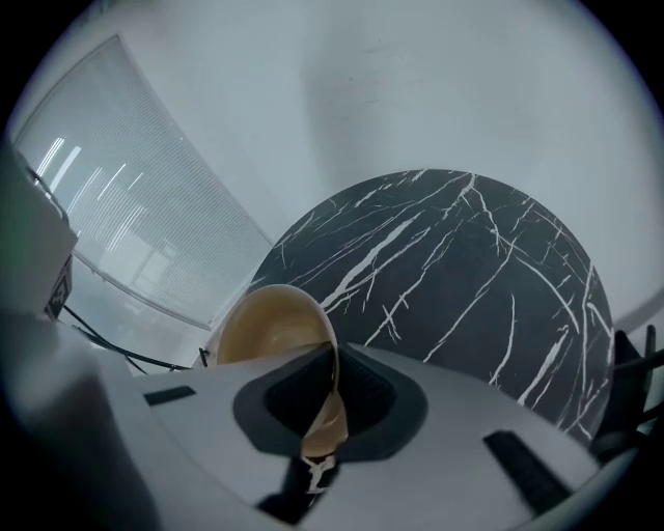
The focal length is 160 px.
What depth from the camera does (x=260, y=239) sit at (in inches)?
54.42

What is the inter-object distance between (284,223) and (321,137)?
3.531 feet

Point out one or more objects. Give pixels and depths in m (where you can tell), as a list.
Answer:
- tan bowl (273, 324)
- round black marble table (457, 271): 0.214 m

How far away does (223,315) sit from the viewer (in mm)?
1296

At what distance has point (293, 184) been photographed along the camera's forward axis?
94.9 centimetres

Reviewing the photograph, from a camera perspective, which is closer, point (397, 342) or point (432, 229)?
point (397, 342)

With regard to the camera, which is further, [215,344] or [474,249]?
[215,344]

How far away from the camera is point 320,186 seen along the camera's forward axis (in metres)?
0.82

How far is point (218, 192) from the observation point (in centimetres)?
95.1

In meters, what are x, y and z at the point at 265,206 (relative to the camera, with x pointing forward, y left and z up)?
(1.284, 0.622, 0.524)

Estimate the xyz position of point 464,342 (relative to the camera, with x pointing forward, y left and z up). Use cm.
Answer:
(16.0, -17.2, -10.3)

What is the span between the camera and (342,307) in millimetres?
251

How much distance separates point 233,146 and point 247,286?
1.24m

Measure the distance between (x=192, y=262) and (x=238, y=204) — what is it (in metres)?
0.59

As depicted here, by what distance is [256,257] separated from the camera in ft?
4.67

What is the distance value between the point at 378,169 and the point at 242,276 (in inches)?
56.23

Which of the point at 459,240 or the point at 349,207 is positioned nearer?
the point at 459,240

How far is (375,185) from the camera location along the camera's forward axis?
41.4cm
